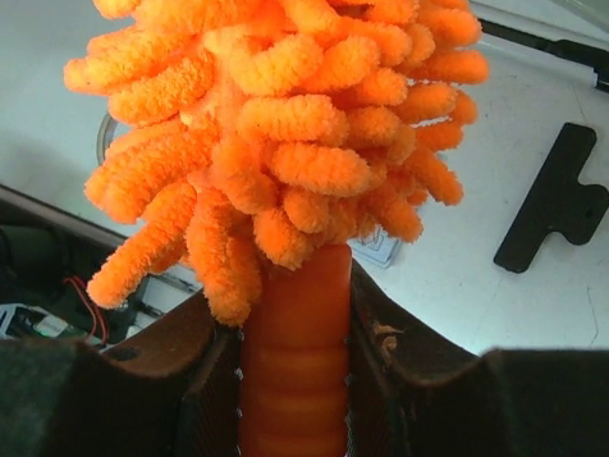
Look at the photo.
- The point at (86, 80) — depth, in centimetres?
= 9.2
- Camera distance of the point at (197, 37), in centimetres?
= 9.4
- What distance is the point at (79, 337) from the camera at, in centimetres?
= 42.3
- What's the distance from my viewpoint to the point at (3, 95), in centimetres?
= 48.4
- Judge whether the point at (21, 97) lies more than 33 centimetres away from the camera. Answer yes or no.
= Yes
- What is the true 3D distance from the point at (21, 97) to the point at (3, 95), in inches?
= 0.9
